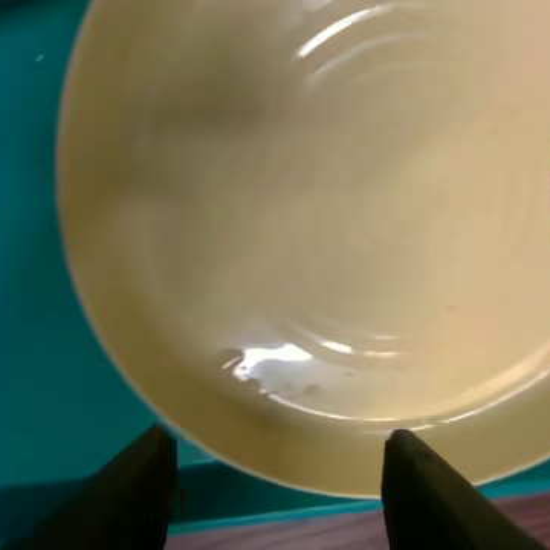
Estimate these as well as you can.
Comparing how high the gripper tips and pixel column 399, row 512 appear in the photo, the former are higher.
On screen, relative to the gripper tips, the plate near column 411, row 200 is higher.
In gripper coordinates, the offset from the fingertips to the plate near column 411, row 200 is 39 mm to the right, 28 mm up and 69 mm forward.
